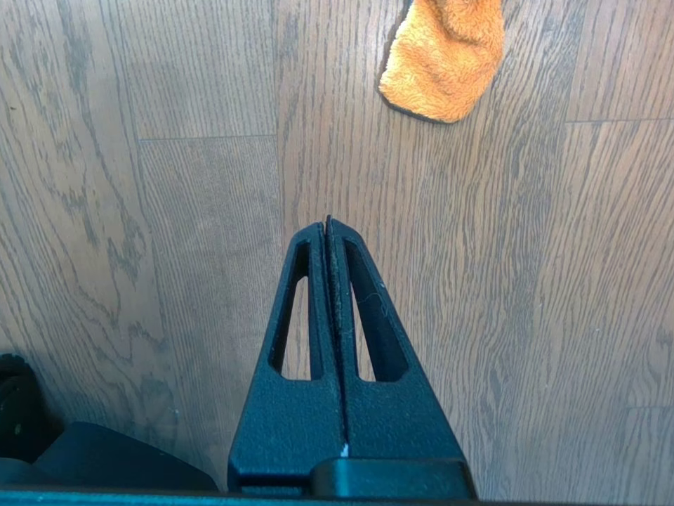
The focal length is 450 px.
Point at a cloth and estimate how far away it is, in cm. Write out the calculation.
Pixel: (444, 57)
Endpoints: (395, 37), (496, 69)
Apparent size = √((496 - 395)² + (69 - 37)²) = 106 px
Real size ≈ 8.3 cm
Distance from the camera = focal length × real size / apparent size = 450 × 8.3 / 106 = 35.2 cm
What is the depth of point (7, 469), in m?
0.326
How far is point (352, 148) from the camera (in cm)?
40.3
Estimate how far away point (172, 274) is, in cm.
45.1
